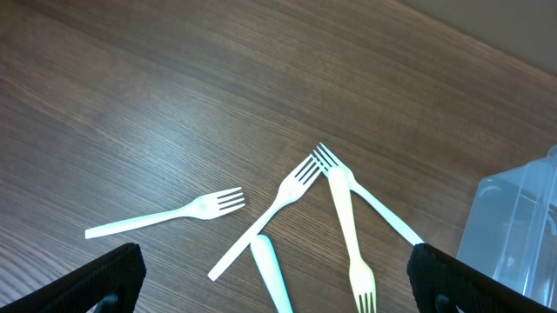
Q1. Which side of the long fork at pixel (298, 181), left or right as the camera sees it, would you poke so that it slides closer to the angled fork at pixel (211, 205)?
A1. Right.

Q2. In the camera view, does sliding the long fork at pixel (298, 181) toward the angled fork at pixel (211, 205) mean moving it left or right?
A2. Left.

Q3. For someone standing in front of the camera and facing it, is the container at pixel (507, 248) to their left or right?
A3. Left.

